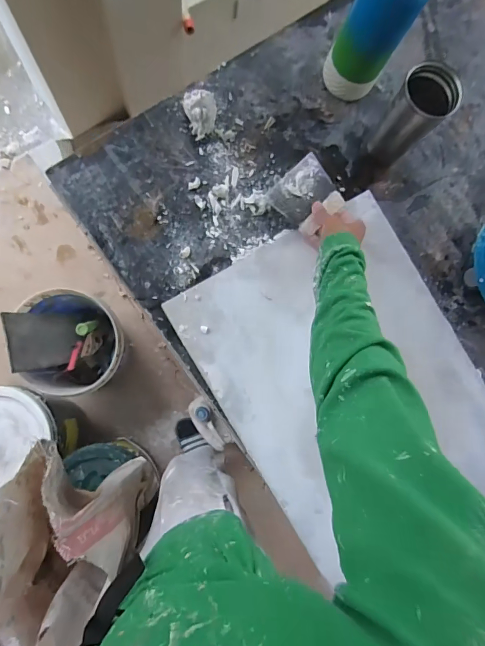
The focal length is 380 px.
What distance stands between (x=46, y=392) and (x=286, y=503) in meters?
0.753

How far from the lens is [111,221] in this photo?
2.017 ft

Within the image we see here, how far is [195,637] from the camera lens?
1.020 feet

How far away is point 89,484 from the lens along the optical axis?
98.5 centimetres

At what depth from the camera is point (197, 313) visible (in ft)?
1.984

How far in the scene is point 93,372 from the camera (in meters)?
1.158

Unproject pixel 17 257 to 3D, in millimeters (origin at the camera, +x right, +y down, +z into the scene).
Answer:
(-787, -226, 1312)

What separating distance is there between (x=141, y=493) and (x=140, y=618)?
1.799 feet

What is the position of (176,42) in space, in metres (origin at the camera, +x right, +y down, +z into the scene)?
(-0.198, -0.829, 1.161)

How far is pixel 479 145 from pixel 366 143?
0.729 ft

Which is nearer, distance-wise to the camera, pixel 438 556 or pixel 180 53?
pixel 438 556

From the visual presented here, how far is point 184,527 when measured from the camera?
0.547 m

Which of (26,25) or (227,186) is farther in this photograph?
(26,25)

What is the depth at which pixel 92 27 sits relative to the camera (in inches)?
40.82

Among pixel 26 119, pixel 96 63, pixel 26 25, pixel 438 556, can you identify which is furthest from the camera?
pixel 26 119

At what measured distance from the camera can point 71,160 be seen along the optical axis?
2.004 feet

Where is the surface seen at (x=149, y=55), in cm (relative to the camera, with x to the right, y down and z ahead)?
(-27.9, -79.6, 116.4)

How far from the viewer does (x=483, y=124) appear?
0.736 m

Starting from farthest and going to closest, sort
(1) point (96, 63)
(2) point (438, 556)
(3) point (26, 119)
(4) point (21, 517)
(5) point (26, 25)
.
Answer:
(3) point (26, 119)
(1) point (96, 63)
(5) point (26, 25)
(4) point (21, 517)
(2) point (438, 556)

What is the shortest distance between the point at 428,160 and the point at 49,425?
105.7cm

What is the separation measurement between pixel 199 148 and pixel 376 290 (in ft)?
1.289

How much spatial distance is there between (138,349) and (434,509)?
1189 mm

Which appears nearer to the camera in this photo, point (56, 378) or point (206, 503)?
point (206, 503)
